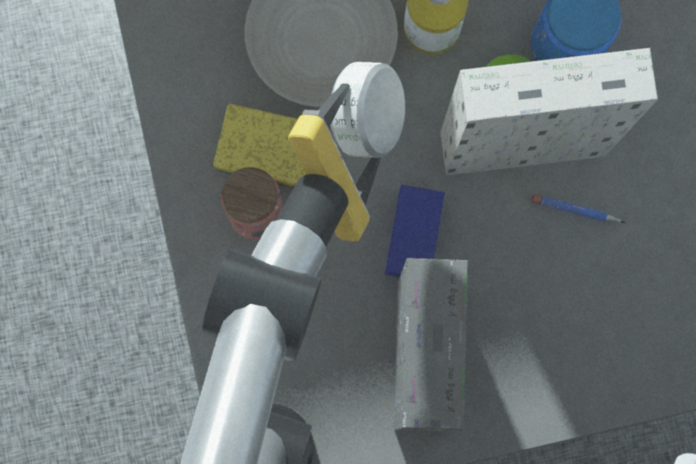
Q: I'd like to know the distance between the can at x=369, y=110 and the bowl at x=316, y=43. In m, please.
A: 0.42 m.
Q: How much more distant from the viewpoint is the bowl at x=316, y=43 than the box at x=431, y=346? In m, please.
A: 0.27 m.
Q: depth from camera for the sponge at x=258, y=144
In m, please.
A: 1.69 m.
